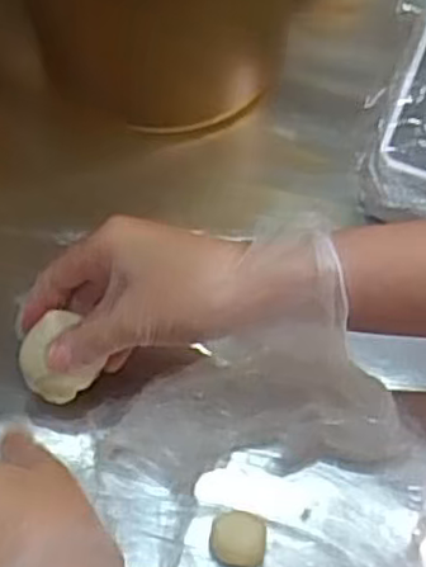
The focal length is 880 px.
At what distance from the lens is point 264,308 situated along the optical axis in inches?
15.44

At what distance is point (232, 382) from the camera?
46.3 cm

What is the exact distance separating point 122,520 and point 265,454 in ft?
0.28

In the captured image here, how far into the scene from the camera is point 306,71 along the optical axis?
78.1 cm

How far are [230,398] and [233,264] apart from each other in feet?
0.33

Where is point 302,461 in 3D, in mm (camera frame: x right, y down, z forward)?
(49, 97, 475)

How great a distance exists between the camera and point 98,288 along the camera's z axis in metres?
0.44

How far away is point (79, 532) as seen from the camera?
332 millimetres

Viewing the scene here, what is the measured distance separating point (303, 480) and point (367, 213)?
0.517 feet

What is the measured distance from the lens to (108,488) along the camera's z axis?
1.496ft

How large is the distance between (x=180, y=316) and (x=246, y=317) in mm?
30

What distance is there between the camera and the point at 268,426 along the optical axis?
18.19 inches

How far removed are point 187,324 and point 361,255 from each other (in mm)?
83

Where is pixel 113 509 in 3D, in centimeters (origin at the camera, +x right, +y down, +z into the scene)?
(-5.2, 11.8, 45.4)

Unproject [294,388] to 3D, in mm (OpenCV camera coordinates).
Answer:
(43, 56, 462)

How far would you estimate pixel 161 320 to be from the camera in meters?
0.40

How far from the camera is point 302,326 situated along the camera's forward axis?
1.306 ft

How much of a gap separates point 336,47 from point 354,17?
4.7cm
